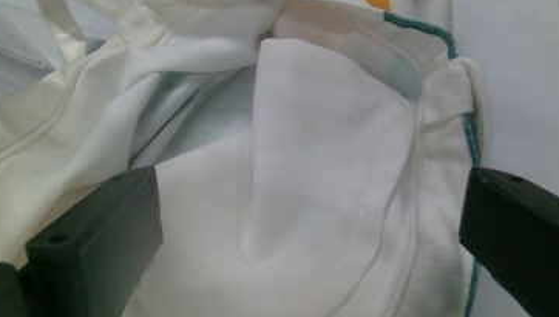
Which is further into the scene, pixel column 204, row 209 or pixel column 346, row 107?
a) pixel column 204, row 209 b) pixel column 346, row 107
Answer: b
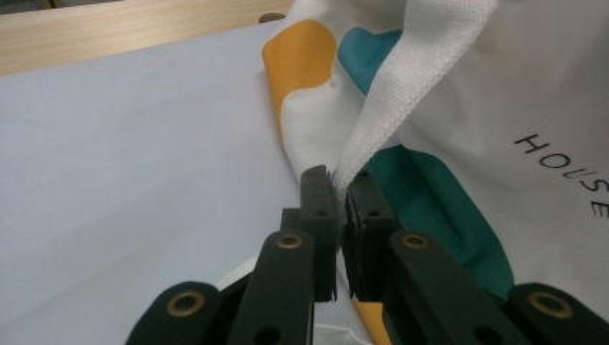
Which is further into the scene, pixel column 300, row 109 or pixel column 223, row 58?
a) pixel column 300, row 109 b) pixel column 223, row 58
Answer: b
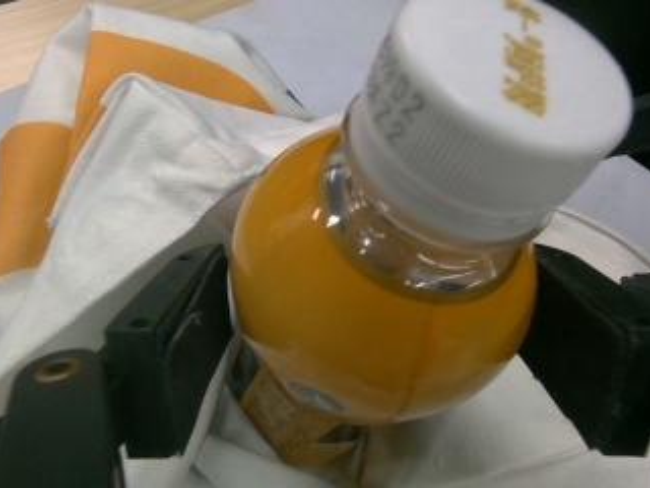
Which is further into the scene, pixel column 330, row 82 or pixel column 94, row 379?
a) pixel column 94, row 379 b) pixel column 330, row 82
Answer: b
